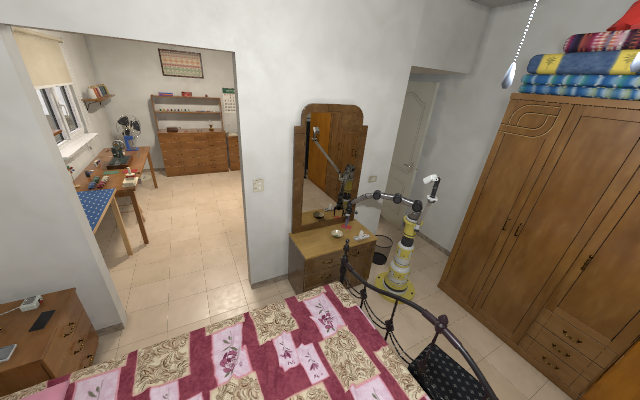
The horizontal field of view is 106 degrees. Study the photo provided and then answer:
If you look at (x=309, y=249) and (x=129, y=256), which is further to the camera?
(x=129, y=256)

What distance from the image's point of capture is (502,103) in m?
2.432

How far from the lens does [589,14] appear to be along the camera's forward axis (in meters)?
1.846

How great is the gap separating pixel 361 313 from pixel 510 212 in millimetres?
1460

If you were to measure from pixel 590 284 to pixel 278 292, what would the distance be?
242.1 cm

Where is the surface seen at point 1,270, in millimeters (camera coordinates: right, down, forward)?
(-1958, 433, 1483)

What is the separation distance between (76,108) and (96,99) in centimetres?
32.4

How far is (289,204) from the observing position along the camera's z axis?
7.423 ft

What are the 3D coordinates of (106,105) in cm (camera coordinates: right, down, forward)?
(-384.2, -170.0, 434.3)

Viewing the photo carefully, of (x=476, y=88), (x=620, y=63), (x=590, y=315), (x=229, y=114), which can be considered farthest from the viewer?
(x=229, y=114)

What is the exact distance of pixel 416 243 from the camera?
344.4cm

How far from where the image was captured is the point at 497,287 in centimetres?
213.6

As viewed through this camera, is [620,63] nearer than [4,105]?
No

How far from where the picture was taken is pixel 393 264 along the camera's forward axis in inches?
97.71

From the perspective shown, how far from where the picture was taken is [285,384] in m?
1.252

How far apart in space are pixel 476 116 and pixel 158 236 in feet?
13.505

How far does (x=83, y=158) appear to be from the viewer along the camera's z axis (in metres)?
3.158

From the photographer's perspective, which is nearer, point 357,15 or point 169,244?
point 357,15

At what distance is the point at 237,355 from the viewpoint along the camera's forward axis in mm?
1360

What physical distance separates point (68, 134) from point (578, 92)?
193.31 inches

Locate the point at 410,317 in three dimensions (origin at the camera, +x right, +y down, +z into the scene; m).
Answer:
(0.870, 1.130, 2.321)

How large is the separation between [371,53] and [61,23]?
75.57 inches

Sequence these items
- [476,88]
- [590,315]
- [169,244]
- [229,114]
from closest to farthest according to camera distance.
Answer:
[590,315] → [476,88] → [169,244] → [229,114]
